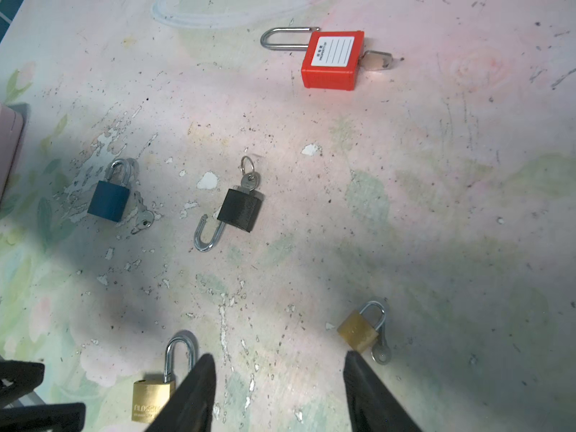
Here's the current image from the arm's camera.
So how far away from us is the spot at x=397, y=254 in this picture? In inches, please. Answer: 7.2 inches
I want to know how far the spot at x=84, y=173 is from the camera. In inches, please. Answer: 10.9 inches
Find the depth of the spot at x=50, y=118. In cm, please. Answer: 31.4 centimetres
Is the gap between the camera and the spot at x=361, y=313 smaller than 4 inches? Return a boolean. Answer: false
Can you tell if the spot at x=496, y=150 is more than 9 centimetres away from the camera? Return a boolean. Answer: true
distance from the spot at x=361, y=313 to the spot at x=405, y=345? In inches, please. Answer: 1.3 inches
